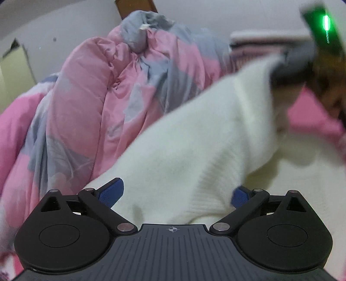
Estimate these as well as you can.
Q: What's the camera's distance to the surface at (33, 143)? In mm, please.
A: Approx. 263 millimeters
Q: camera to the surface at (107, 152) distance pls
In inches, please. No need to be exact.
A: Approx. 14 inches
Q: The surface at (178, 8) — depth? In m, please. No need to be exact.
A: Approx. 1.34 meters
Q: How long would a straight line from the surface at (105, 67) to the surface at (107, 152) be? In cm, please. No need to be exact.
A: Approx. 25 centimeters
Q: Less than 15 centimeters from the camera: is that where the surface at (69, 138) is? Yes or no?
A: No
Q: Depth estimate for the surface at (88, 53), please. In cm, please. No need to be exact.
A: Approx. 37 centimeters
